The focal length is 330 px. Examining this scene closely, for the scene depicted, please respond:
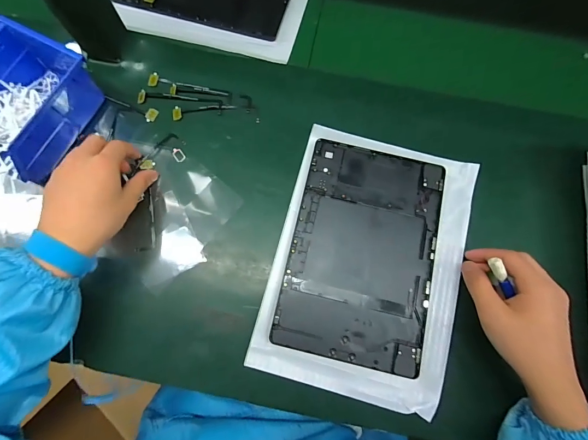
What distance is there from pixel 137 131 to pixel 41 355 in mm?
251

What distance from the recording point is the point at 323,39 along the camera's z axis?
17.44 inches

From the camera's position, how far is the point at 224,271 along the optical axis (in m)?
0.356

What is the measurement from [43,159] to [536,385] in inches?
20.50

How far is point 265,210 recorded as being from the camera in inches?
14.73

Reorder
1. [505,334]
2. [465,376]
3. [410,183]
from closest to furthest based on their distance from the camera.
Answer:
[505,334]
[465,376]
[410,183]

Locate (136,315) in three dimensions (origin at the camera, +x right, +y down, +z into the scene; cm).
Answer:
(-16.6, 10.1, 34.1)

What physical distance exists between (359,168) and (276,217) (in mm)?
114

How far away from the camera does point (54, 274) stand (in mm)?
266

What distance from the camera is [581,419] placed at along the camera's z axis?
269 mm

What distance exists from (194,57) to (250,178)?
0.592ft

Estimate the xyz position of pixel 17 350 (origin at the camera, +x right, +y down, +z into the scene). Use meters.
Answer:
(-0.213, 0.101, 0.246)

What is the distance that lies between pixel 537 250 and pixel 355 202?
244 millimetres

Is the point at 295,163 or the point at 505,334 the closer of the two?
the point at 505,334

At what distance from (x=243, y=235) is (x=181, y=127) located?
0.154 meters

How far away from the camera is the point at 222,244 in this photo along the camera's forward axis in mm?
364

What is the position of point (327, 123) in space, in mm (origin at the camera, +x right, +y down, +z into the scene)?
(41, -120, 403)

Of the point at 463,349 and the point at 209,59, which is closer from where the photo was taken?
the point at 463,349

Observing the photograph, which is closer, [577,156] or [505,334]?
[505,334]

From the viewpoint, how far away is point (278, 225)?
36.7 cm

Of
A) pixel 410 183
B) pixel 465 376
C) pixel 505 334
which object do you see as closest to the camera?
pixel 505 334

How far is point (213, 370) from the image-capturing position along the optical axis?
1.085 ft

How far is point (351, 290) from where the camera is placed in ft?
1.155
